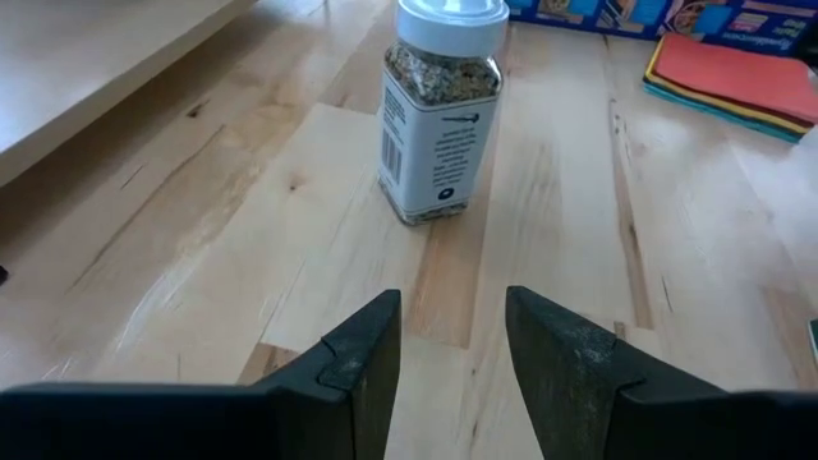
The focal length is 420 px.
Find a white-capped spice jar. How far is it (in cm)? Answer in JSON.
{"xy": [441, 116], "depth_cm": 17.8}
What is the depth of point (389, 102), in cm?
19.3
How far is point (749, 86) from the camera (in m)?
0.355
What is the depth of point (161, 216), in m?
0.215
